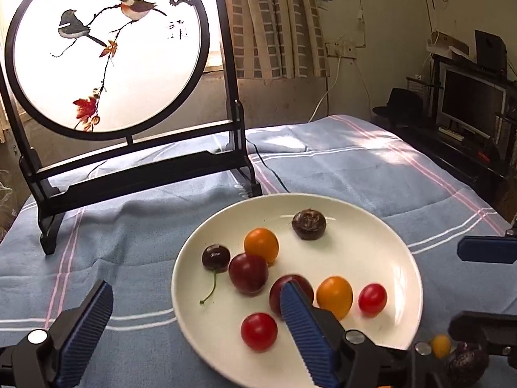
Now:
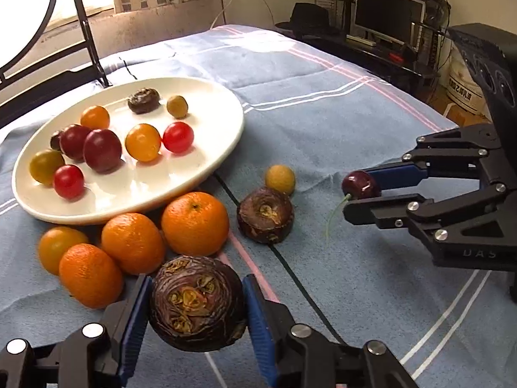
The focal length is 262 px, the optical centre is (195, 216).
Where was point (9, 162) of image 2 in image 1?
[134, 251]
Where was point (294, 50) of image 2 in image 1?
[418, 165]
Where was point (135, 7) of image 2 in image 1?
[248, 74]
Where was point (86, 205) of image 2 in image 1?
[272, 360]
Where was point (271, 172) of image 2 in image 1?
[436, 344]
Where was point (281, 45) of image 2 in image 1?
[406, 157]
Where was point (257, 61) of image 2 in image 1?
[392, 177]
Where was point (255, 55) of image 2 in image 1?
[388, 169]
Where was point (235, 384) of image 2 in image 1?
out of view
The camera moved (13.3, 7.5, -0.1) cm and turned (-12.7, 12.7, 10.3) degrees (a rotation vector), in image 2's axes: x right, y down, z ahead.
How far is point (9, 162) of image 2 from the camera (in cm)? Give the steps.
Same point in image 1: (134, 251)
Lens distortion: too large to triangulate
Depth ~ 31.6 cm
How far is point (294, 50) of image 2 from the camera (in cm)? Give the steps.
Same point in image 1: (418, 165)
Lens distortion: too large to triangulate
Depth ~ 43.3 cm
